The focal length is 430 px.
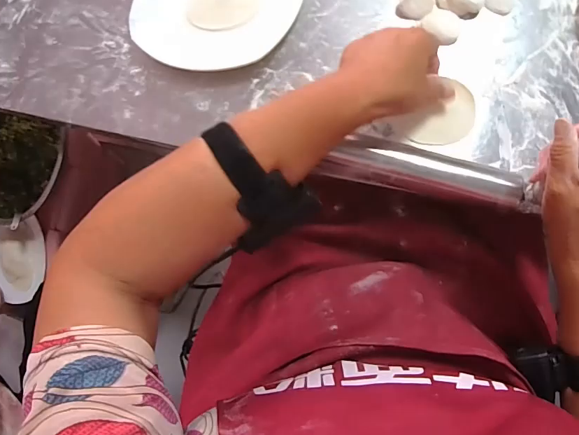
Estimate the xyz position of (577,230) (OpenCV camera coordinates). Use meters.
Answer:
(0.213, 0.015, 0.268)

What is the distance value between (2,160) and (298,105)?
661 millimetres

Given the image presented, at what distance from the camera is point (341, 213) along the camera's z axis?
434mm

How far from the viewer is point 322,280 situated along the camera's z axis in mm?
388

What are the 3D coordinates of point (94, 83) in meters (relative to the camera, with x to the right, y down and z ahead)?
(-0.212, -0.132, 0.405)

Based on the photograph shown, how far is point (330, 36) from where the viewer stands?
1.275 ft

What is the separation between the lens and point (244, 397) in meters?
0.27

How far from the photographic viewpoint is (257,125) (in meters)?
0.27

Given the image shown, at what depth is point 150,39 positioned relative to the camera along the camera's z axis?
1.274ft

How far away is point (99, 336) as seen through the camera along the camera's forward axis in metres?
0.20

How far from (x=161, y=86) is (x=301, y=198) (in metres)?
0.20

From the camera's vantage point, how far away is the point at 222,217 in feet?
0.85

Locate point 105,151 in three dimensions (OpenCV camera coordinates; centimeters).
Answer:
(-41.9, -13.4, 89.4)

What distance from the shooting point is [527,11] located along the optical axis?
14.48 inches
